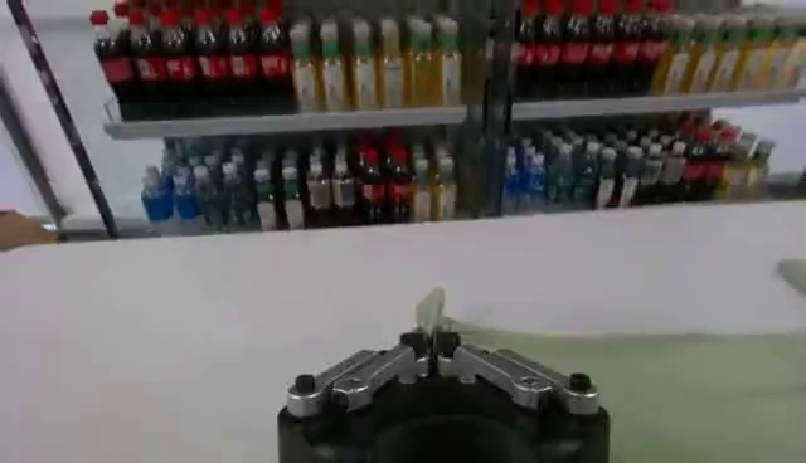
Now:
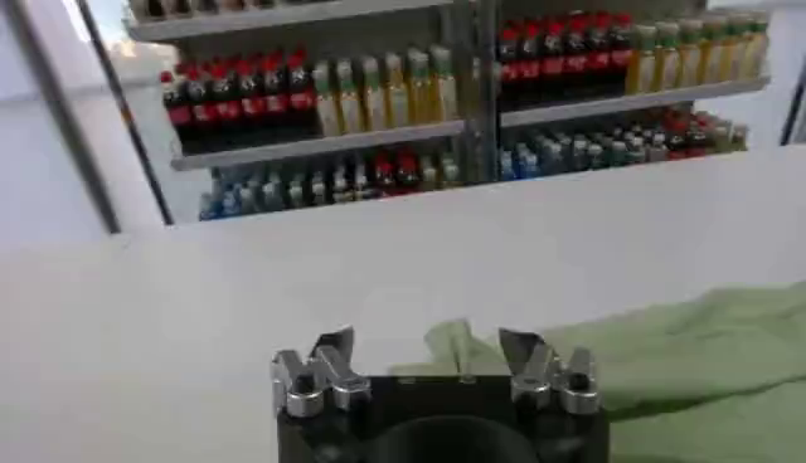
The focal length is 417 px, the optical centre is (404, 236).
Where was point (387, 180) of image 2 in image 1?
[371, 170]
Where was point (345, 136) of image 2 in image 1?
[326, 114]
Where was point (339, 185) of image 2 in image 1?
[314, 171]
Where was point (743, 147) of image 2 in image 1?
[764, 166]
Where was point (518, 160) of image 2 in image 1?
[522, 158]
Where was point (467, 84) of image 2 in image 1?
[475, 65]
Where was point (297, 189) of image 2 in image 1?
[265, 172]
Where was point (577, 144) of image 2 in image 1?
[590, 146]
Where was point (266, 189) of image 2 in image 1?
[226, 169]
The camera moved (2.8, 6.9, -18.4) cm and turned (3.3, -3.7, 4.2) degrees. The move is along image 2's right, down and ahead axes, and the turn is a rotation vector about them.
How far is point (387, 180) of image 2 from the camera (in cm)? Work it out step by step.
In image 1: (371, 170)
Lens distortion: small
Corrected for the turn = (371, 170) rotated by (-3.3, 3.7, -4.2) degrees = (394, 196)
Disparity in y = 196 - 180 = 16 px
Pixels from centre = 196 - 236 = -40 px
Depth = (focal length * move down - pixels from centre * move ahead) / disparity = (417 * 6.9 - (-40) * (-18.4)) / 16 = (2877.3 - 736) / 16 = 2141.3 / 16 = 133.8 cm
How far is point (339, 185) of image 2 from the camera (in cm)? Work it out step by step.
In image 1: (314, 171)
Lens distortion: small
Corrected for the turn = (314, 171) rotated by (-3.3, 3.7, -4.2) degrees = (339, 202)
Disparity in y = 202 - 185 = 17 px
Pixels from centre = 202 - 236 = -34 px
Depth = (focal length * move down - pixels from centre * move ahead) / disparity = (417 * 6.9 - (-34) * (-18.4)) / 17 = (2877.3 - 625.6) / 17 = 2251.7 / 17 = 132.5 cm
